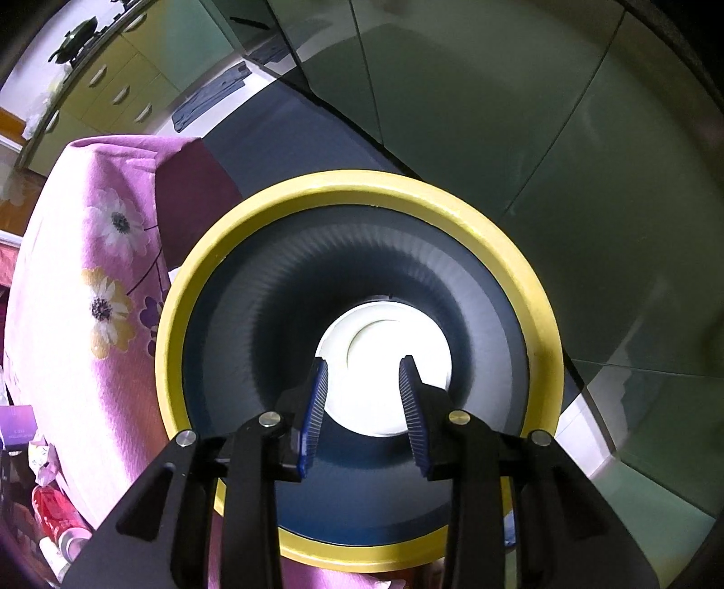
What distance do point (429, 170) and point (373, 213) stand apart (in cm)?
60.5

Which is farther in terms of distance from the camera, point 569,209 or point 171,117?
point 171,117

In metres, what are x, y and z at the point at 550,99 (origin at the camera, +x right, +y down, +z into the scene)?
(0.216, -0.225, 0.197)

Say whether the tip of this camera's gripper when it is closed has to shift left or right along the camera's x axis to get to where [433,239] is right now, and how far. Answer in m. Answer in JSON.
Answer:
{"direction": "right", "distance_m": 0.037}

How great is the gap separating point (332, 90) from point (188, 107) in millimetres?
1097

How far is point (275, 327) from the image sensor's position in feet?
0.59

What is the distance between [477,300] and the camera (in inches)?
5.44

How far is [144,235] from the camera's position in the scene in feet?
0.62

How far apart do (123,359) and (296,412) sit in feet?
0.46

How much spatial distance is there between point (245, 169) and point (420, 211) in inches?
41.10

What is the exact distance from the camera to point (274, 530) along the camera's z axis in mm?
43

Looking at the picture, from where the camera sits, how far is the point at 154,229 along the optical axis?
20.5 cm

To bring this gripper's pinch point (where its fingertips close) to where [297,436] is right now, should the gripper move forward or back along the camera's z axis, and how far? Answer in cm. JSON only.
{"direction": "back", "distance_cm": 5.7}

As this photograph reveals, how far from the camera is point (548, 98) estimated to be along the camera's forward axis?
0.20 metres

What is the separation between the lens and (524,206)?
41.1 cm

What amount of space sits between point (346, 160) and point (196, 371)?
871mm

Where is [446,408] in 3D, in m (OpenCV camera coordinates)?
(0.029, 0.036, 0.083)

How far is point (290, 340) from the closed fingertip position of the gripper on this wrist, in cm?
7.6

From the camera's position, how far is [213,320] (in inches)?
6.40

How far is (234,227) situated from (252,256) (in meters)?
0.02

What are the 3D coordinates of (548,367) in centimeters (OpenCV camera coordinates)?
(8.8, 3.2, 10.6)

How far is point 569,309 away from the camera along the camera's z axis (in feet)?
1.57

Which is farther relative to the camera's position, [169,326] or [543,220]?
[543,220]

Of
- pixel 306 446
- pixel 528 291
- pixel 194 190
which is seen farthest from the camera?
pixel 194 190

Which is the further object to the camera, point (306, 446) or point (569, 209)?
point (569, 209)

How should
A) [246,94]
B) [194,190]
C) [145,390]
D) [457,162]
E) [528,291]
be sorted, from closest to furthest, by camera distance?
[528,291]
[145,390]
[194,190]
[457,162]
[246,94]

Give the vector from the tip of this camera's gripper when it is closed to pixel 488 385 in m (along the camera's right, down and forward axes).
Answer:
(0.070, 0.011, 0.007)
